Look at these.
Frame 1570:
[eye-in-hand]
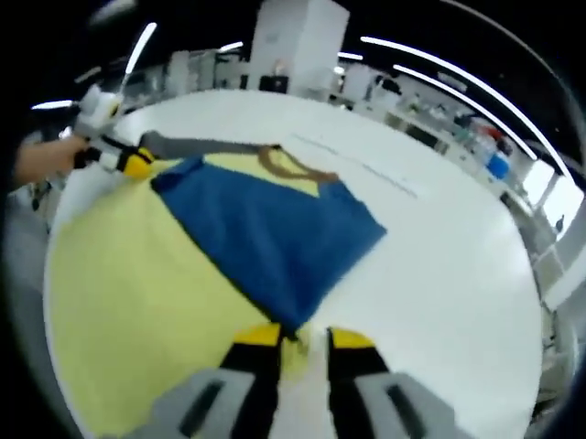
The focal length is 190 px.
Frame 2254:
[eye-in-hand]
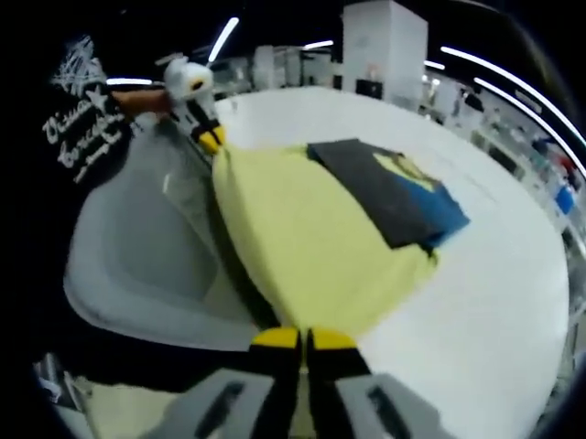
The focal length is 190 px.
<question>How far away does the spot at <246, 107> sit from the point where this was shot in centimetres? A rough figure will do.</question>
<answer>83 cm</answer>
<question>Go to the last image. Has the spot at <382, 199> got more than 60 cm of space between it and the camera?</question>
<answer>no</answer>
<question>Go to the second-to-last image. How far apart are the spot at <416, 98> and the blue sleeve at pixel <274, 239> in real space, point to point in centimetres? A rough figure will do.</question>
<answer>545 cm</answer>
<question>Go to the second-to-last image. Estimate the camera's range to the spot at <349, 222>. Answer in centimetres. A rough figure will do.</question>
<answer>21 cm</answer>
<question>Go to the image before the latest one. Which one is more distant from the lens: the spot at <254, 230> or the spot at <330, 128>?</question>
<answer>the spot at <330, 128></answer>
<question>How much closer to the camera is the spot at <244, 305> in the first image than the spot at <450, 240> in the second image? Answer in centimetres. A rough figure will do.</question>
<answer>9 cm</answer>
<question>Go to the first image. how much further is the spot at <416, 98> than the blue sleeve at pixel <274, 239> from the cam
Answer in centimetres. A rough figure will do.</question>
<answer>307 cm</answer>
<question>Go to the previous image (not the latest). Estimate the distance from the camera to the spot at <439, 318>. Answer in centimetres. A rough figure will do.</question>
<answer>14 cm</answer>
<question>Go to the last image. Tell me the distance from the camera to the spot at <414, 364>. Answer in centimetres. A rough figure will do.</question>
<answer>13 cm</answer>
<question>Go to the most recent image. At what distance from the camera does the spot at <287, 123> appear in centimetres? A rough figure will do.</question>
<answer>55 cm</answer>
